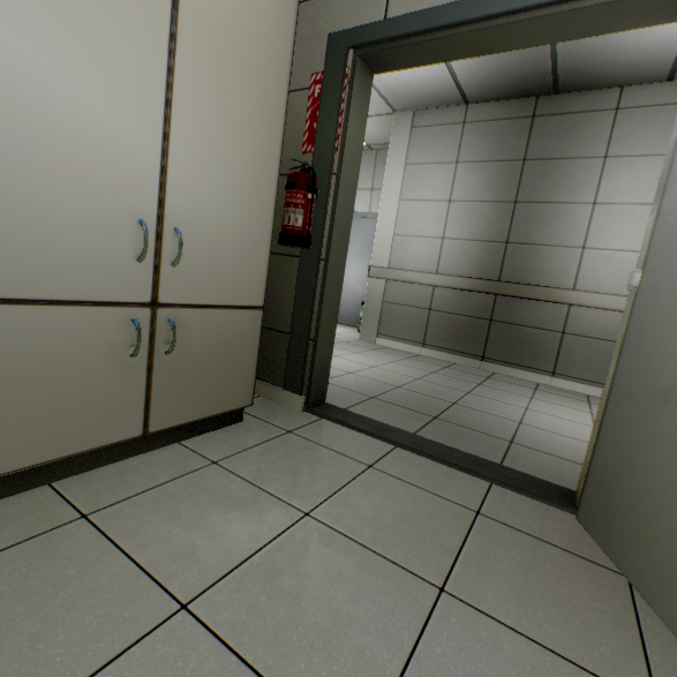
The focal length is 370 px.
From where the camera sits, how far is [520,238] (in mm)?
4484

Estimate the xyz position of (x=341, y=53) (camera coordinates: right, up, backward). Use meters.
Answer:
(0.02, 1.58, -2.05)

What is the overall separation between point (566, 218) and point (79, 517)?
5.00m

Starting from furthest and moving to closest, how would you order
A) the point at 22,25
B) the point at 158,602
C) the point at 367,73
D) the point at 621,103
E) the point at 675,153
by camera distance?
the point at 621,103 > the point at 367,73 > the point at 675,153 > the point at 22,25 > the point at 158,602

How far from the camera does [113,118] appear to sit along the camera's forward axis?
1187 mm

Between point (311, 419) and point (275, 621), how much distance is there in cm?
135

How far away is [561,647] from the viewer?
94 centimetres

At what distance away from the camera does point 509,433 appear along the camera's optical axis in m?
2.50

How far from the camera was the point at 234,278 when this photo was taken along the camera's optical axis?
1.73m

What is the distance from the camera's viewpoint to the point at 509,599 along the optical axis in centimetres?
108

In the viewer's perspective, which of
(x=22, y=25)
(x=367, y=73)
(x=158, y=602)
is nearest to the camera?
(x=158, y=602)

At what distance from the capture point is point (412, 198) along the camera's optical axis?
519 centimetres

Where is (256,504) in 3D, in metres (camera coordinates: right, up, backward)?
(-0.30, -0.61, -1.35)

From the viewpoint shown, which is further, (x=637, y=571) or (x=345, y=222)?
(x=345, y=222)

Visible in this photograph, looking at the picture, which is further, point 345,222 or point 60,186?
point 345,222

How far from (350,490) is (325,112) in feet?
6.63

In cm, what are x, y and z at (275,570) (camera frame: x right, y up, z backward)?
(-18, -67, -106)

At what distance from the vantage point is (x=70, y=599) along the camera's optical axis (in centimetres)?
89

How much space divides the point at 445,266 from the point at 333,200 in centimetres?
321

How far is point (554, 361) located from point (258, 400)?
12.0 feet

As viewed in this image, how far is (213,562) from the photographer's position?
41.7 inches

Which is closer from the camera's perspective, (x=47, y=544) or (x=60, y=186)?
(x=47, y=544)

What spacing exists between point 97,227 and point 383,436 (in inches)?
63.8
